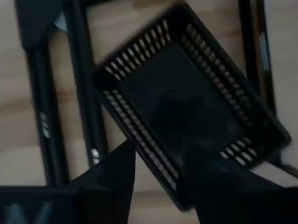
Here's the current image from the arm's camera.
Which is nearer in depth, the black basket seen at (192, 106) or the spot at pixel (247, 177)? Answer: spot at pixel (247, 177)
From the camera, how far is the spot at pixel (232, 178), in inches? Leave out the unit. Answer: 2.6
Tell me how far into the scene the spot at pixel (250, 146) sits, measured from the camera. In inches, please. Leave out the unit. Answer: 7.9
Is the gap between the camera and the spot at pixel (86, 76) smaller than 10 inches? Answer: yes
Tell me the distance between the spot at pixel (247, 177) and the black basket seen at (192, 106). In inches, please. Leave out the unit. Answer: 6.2
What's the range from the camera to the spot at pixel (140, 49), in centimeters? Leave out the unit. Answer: 19.8
